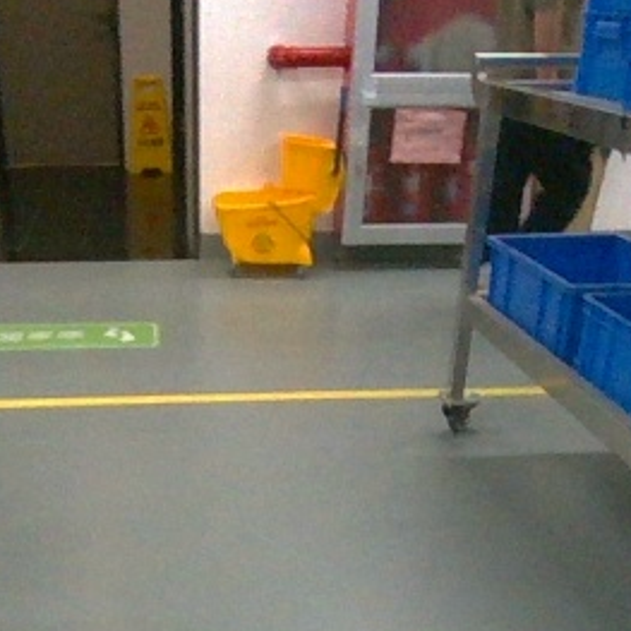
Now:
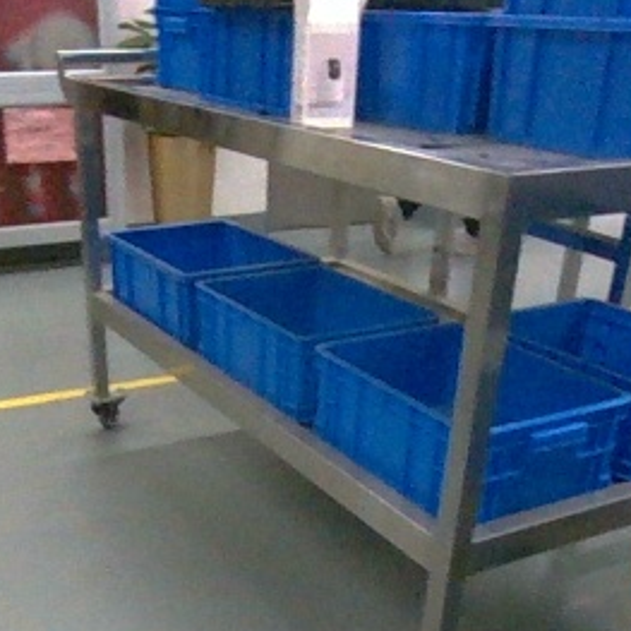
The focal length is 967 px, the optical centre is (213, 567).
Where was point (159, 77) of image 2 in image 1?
[576, 84]
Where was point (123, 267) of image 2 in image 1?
[504, 273]
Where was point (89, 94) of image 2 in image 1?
[501, 98]
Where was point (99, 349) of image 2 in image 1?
[462, 351]
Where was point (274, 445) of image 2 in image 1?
out of view
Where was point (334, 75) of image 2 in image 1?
out of view
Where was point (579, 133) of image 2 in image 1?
out of view
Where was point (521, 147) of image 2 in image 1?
out of view
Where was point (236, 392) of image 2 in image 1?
[608, 410]
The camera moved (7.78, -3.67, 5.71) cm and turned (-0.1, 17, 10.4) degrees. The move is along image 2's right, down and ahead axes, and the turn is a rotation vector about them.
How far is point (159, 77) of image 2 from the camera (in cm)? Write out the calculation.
Same point in image 1: (576, 84)
Lens distortion: too large to triangulate
Depth ≈ 223.9 cm
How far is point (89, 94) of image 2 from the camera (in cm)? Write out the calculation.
Same point in image 1: (501, 98)
Lens distortion: too large to triangulate
Depth ≈ 221.1 cm
